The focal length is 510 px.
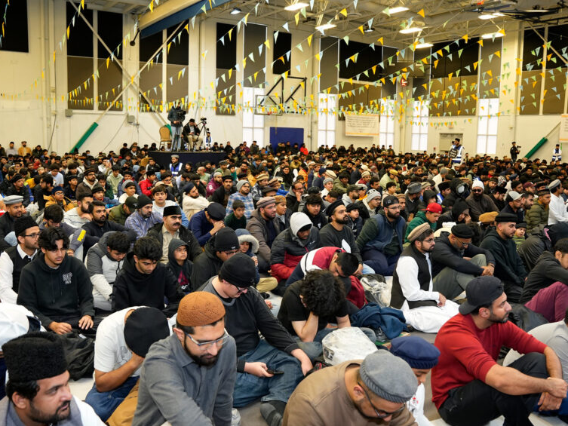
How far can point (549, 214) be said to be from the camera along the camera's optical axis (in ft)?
26.5

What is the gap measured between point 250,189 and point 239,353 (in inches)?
200

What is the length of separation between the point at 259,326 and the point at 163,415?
133 centimetres

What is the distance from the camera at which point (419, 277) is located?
192 inches

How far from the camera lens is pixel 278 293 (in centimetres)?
566

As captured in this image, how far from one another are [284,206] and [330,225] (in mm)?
1170

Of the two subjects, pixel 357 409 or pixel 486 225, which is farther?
pixel 486 225

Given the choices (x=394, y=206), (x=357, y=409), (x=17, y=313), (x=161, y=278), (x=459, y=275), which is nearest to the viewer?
(x=357, y=409)

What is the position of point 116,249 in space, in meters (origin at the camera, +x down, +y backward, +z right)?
(0.30, -4.24, -1.39)

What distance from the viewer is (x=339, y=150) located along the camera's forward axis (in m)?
22.0

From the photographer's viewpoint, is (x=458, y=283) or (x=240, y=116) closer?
(x=458, y=283)

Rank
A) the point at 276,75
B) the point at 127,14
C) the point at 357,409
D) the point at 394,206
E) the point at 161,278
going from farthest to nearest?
the point at 276,75
the point at 127,14
the point at 394,206
the point at 161,278
the point at 357,409

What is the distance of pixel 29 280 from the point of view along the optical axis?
393 cm

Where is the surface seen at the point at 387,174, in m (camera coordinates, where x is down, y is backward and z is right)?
(-0.88, -11.67, 2.38)

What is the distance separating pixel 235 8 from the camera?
16.2 m

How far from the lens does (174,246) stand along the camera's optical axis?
5.03 m

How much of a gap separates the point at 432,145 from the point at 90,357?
26.5 m

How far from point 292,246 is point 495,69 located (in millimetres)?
21728

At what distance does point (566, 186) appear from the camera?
375 inches

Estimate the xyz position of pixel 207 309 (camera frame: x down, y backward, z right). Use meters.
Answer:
(0.42, -2.20, -0.33)

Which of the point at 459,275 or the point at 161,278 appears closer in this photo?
the point at 161,278

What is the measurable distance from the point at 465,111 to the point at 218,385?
1015 inches

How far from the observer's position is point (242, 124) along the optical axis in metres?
24.0
